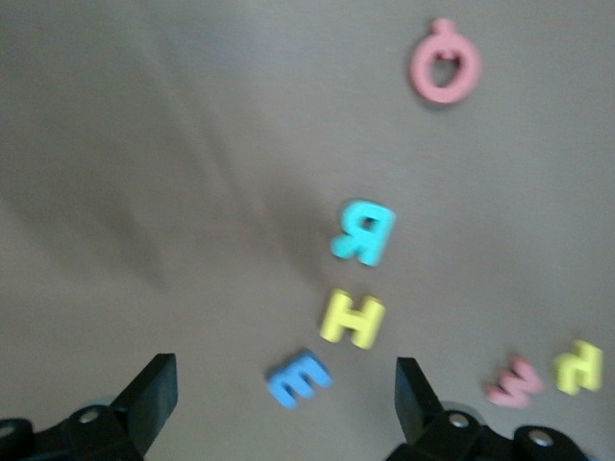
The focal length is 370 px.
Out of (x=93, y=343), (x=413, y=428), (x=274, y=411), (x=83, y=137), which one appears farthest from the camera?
(x=274, y=411)

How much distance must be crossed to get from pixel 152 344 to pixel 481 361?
0.214m

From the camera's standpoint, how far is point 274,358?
0.238 meters

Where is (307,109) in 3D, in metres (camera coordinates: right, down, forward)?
(-0.002, -0.066, 0.195)

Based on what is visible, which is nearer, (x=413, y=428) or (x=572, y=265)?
(x=413, y=428)

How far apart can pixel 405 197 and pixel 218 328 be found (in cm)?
13.7

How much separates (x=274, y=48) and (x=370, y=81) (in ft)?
0.169

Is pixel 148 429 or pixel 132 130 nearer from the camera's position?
pixel 148 429

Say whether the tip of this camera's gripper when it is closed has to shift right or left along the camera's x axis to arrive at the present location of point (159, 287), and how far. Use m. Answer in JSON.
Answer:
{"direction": "left", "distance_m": 0.078}

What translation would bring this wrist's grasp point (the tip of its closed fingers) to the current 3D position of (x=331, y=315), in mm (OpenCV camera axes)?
(22, -14, 57)

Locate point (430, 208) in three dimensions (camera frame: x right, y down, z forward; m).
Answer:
(0.070, -0.015, 0.215)

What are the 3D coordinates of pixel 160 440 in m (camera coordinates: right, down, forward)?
(-0.101, 0.140, 0.250)

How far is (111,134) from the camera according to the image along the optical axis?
0.192 meters

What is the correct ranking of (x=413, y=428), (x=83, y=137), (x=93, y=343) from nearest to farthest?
(x=413, y=428) → (x=83, y=137) → (x=93, y=343)

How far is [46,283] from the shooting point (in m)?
0.213

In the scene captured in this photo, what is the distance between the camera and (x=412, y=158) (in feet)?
0.676

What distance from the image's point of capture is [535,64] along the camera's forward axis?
19.5 centimetres

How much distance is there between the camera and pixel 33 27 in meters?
0.176

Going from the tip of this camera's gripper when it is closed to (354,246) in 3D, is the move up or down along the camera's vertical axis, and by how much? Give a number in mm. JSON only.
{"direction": "up", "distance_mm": 56}

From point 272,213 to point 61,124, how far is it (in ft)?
0.384

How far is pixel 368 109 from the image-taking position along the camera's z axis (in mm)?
197

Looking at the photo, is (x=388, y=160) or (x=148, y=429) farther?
(x=388, y=160)

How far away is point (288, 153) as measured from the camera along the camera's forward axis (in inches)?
7.92

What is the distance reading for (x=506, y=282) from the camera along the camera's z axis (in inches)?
9.13

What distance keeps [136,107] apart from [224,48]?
0.054 meters

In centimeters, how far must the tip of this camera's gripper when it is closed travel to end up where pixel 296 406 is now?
10.0

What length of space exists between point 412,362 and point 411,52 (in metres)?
0.151
